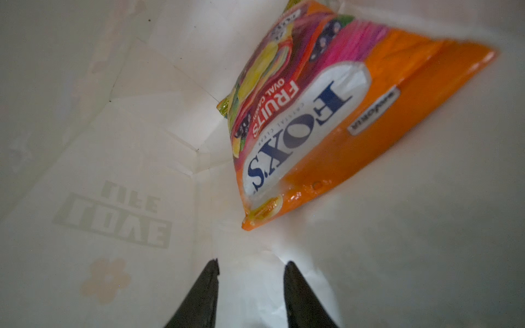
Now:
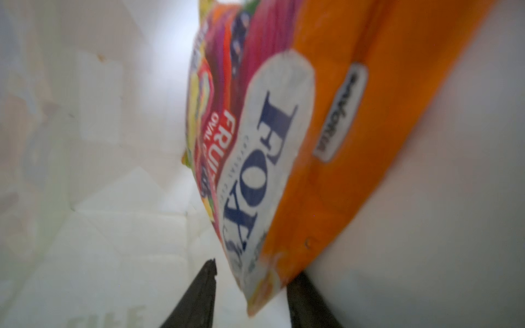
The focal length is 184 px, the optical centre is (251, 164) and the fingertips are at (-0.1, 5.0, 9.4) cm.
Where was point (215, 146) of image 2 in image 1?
[273, 102]
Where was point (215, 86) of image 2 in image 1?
[290, 60]
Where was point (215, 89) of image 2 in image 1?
[290, 62]
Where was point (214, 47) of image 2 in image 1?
[302, 33]
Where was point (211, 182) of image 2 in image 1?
[256, 126]
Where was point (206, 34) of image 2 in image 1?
[296, 18]
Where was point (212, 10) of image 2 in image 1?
[307, 3]
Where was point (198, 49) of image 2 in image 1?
[284, 26]
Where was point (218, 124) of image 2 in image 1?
[282, 87]
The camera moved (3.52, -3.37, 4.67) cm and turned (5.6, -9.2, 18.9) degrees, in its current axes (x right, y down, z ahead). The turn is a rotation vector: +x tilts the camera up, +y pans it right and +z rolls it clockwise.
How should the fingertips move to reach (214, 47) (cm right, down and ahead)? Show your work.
In image 1: (302, 33)
Lens distortion: small, but non-square pixels can throw off triangulation
Depth ≈ 7.8 cm
Right of the camera ≈ -1.6 cm
Down from the camera ≈ -4.6 cm
From the fingertips = (right, down, depth) - fingertips = (-1.6, -4.6, 7.8) - (-0.1, 5.0, 9.4) = (-1.5, -9.6, -1.6) cm
Between the fingers? no
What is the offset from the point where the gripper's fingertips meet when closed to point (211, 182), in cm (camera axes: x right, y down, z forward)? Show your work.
In image 1: (256, 126)
Lens distortion: small
With the camera's turn undone = (256, 126) rotated by (-5.6, 9.2, -18.9) degrees = (275, 139)
Parallax in x = 275 - 211 = 64 px
Pixels from centre = 275 - 251 = 24 px
Depth = (focal length × move right - pixels from centre × move ahead) / parallax = (184 × 3.52 - 24 × 4.67) / 64 = (647.68 - 112.08) / 64 = 535.6 / 64 = 8.4 cm
Right of the camera = (x - centre x) × depth / focal length = (211 - 251) × 8.4 / 184 = -1.8 cm
Down from the camera = (y - centre y) × depth / focal length = (182 - 164) × 8.4 / 184 = 0.8 cm
From the fingertips = (right, down, depth) - fingertips = (-1.8, 0.8, 8.4) - (-0.1, 5.0, 9.4) = (-1.7, -4.2, -1.0) cm
Between the fingers? no
